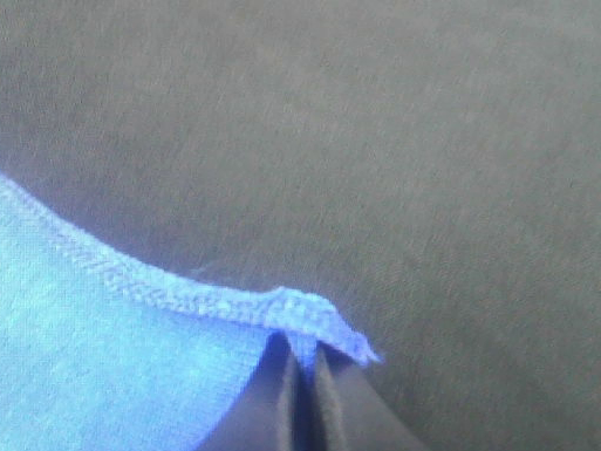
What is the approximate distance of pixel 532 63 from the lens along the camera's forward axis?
0.381m

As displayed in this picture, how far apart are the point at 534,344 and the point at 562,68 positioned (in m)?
0.198

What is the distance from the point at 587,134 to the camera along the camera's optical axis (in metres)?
0.352

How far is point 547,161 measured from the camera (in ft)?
1.106

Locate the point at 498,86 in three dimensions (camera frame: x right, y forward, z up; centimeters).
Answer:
(12.4, 36.7, 8.7)

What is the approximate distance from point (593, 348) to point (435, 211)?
0.324ft

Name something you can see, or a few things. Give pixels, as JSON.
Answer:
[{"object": "towel", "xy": [67, 371]}]

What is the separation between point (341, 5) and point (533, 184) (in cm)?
17.6

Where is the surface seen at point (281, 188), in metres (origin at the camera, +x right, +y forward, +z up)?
(-0.010, 0.309, 0.020)

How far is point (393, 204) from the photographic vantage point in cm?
31.0

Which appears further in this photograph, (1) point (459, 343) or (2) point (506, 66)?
(2) point (506, 66)

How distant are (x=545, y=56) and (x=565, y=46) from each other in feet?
0.066

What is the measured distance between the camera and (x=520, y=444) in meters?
0.254

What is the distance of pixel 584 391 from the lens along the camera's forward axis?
0.268 meters

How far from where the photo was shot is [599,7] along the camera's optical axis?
0.420m

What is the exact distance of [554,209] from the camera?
319 mm

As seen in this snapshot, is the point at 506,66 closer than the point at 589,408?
No
